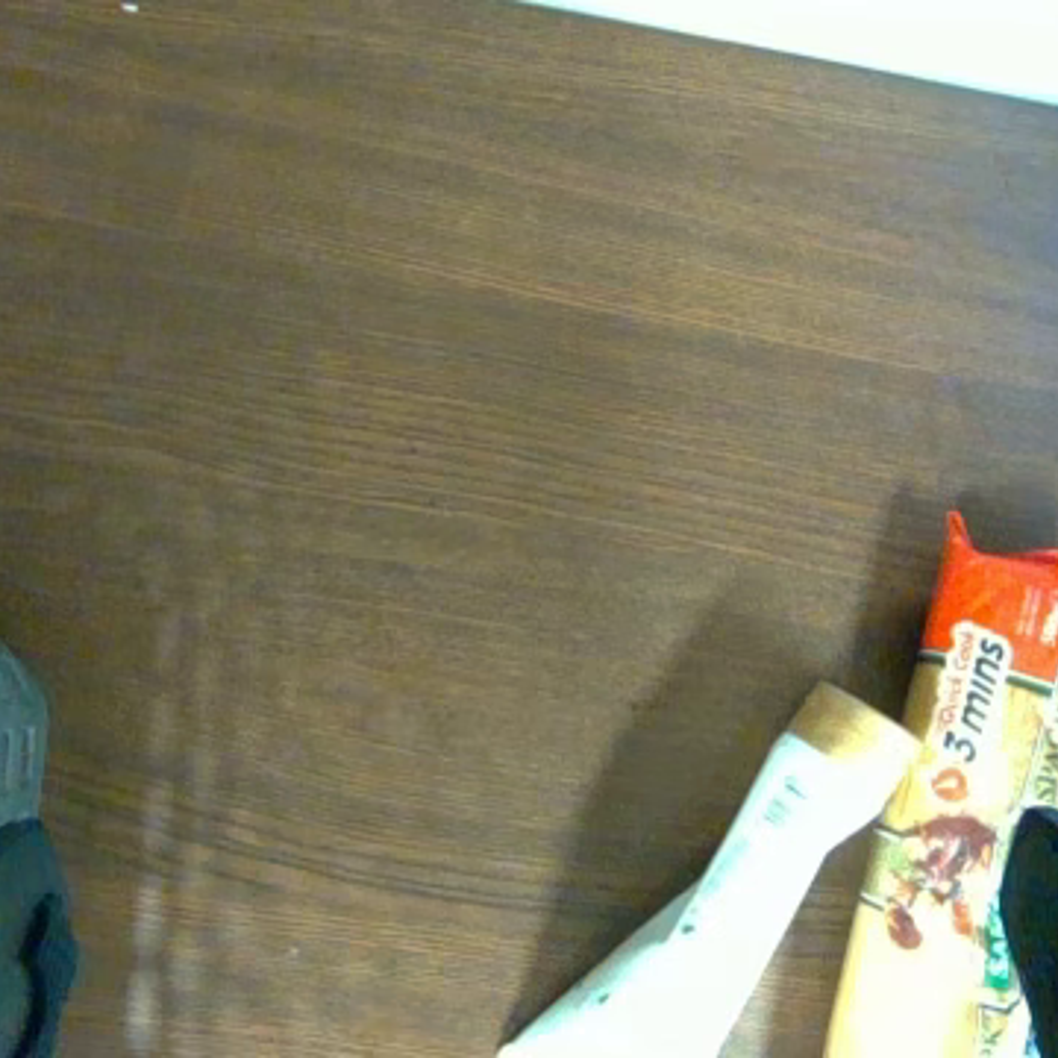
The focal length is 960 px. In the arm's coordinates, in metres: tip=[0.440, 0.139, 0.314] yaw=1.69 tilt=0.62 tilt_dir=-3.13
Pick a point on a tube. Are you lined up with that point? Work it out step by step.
Tube: at (659, 1000)
Going straight down, the gripper lands at: (480, 724)
Error right in the image ≈ 0.073 m
Error up in the image ≈ -0.106 m
Image right, in the arm's axes = (cos(yaw), sin(yaw)) = (cos(1.69), sin(1.69)) = (-0.119, 0.993)
Image up, in the arm's axes = (-sin(yaw), cos(yaw)) = (-0.993, -0.119)
Move = error right × image right + error up × image up = 0.073 × (-0.119, 0.993) + (-0.106) × (-0.993, -0.119) = (0.097, 0.085) m
Goal = tip + move = (0.440, 0.139) + (0.097, 0.085) = (0.537, 0.224) m
Distance to move = √(0.097² + 0.085²) = 0.129 m
Lined up (within 0.02 m)? 0.129 ≥ 0.02, so no
